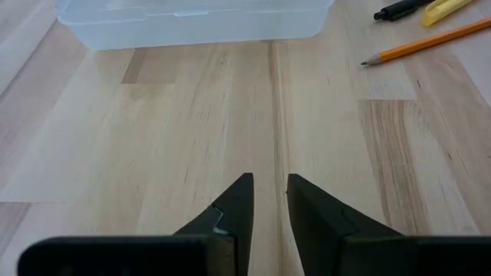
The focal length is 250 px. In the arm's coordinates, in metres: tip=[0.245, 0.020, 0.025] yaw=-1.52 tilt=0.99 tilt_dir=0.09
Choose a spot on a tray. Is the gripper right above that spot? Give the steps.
Tray: pixel (192, 19)
Where the gripper would land: (269, 212)
Error right in the picture ≈ -0.057 m
Error up in the picture ≈ 0.156 m
Picture right, in the arm's axes = (cos(yaw), sin(yaw)) = (cos(-1.52), sin(-1.52)) = (0.051, -0.999)
Picture up, in the arm's axes = (-sin(yaw), cos(yaw)) = (0.999, 0.051)
Move = error right × picture right + error up × picture up = -0.057 × (0.051, -0.999) + 0.156 × (0.999, 0.051) = (0.153, 0.065) m
Goal = tip + move = (0.245, 0.020) + (0.153, 0.065) = (0.398, 0.085) m
Distance to move = √(0.153² + 0.065²) = 0.166 m
Lined up (within 0.02 m)? 0.166 ≥ 0.02, so no
